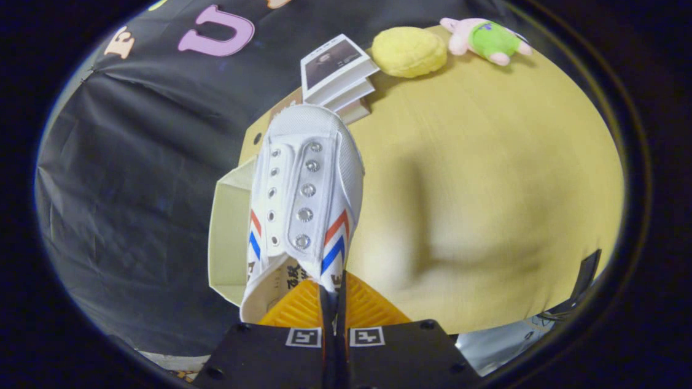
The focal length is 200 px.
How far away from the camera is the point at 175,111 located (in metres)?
0.702

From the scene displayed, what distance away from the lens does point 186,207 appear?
2.434 ft

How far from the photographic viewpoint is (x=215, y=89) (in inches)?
27.26

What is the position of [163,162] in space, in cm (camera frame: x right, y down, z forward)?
(-88.7, -18.8, 67.0)

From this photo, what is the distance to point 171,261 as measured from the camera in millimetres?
620

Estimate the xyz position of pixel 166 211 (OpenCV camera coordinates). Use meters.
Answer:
(-0.839, 0.092, 0.664)

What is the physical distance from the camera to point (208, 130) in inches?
32.61

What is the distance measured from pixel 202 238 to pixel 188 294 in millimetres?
346

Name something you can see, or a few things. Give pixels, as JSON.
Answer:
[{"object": "wooden table", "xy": [490, 183]}, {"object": "yellow plush cushion", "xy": [409, 51]}, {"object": "white canvas shoe", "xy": [304, 201]}]

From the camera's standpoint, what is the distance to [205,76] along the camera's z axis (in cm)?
60.3

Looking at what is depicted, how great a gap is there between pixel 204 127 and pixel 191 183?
349 millimetres

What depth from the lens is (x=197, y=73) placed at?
567 mm

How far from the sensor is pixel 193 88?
2.117 ft

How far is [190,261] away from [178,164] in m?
0.549

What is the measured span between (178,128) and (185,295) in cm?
97.3
